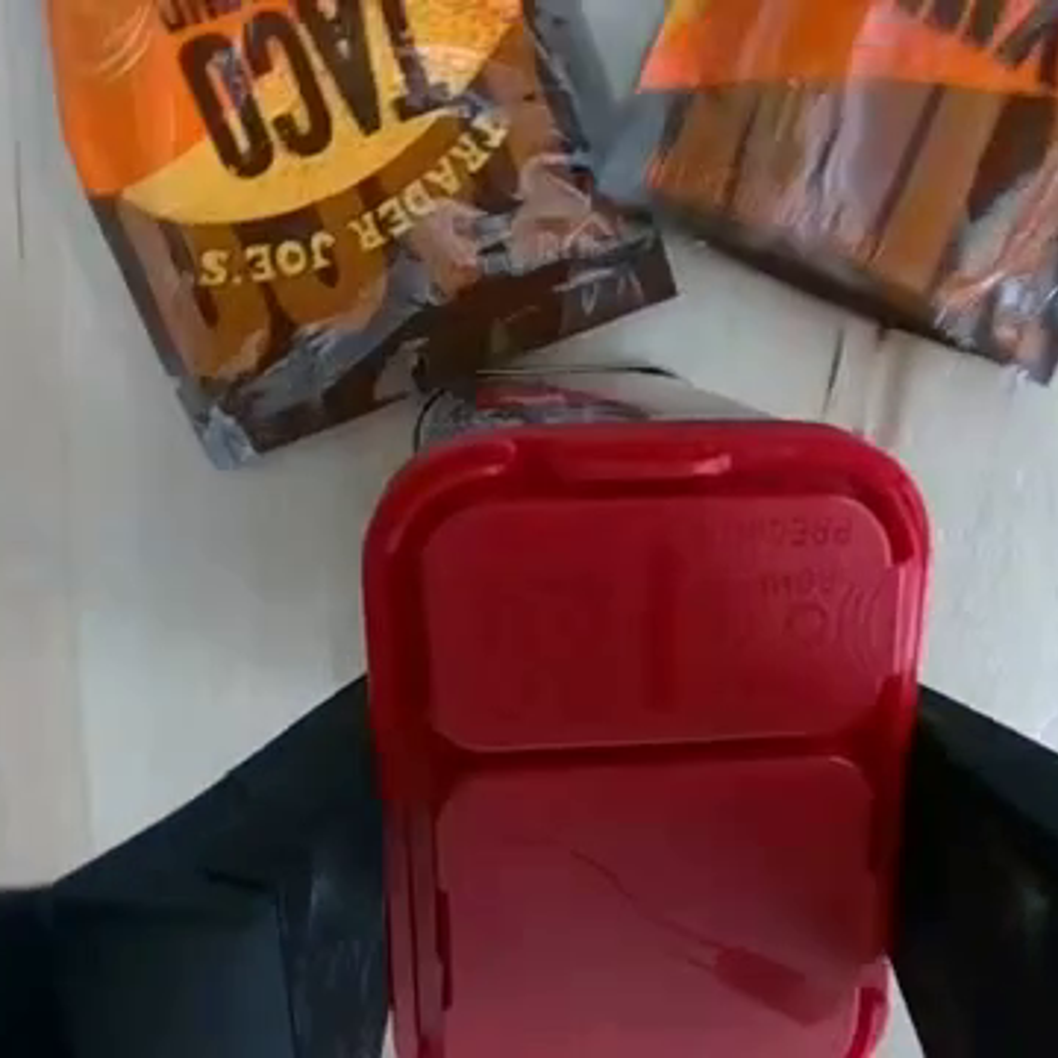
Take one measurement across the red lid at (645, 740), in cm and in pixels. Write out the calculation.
Actual size ≈ 4.4 cm
Endpoints: (380, 740), (906, 740)
Size in the image = 906 - 380 = 526 px
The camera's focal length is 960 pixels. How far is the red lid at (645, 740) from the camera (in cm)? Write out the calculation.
Depth = focal length * actual size / size in the image = 960 * 4.4 / 526 = 8.0 cm
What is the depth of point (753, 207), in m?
0.132
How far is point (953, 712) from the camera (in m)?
0.088
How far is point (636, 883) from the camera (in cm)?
8.2
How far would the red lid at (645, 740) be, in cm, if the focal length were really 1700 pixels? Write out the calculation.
Depth = focal length * actual size / size in the image = 1700 * 4.4 / 526 = 14.2 cm
